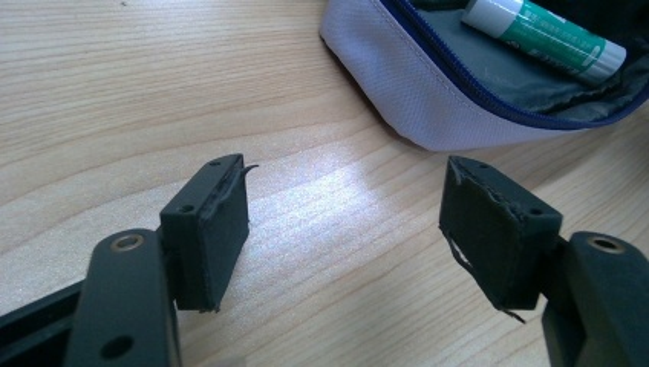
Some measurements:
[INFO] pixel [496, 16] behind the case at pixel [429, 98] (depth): 6.7 cm.
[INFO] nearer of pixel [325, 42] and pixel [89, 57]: Pixel [89, 57].
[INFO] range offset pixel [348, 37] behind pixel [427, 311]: 3.5 cm.
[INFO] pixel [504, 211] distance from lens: 7.4 cm.
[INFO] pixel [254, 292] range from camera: 10.6 cm.
